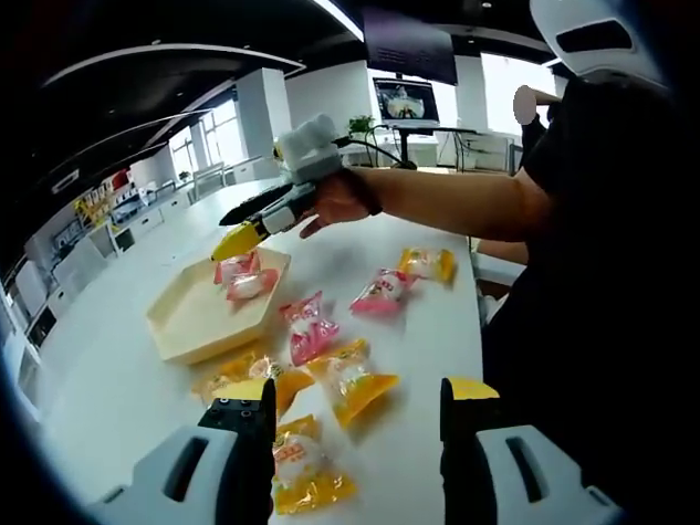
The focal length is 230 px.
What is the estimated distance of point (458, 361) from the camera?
0.163m

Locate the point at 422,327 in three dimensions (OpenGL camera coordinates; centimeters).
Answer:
(6.6, -5.9, -20.1)

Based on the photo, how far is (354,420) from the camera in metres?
0.137

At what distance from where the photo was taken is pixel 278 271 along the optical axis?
0.937 feet

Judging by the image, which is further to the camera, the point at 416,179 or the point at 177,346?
the point at 416,179

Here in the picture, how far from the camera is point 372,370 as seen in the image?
0.172 meters

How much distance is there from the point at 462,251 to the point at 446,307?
118mm

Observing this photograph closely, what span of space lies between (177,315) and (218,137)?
5.894m

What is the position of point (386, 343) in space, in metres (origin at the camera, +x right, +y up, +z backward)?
(0.031, -0.070, -0.193)

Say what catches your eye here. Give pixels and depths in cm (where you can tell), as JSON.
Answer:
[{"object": "orange packet", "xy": [298, 469]}, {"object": "cream hexagonal bowl", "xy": [187, 321], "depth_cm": 23.9}]

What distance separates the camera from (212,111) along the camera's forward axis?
407.4cm

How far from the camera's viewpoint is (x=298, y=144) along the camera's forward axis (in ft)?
0.768

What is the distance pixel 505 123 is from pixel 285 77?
4369 mm

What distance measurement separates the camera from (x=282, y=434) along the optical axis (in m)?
0.117

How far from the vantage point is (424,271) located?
251 millimetres

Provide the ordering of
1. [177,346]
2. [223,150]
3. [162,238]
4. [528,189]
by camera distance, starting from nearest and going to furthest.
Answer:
[177,346] → [528,189] → [162,238] → [223,150]

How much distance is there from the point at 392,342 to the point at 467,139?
4420 mm

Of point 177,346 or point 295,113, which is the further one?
point 295,113
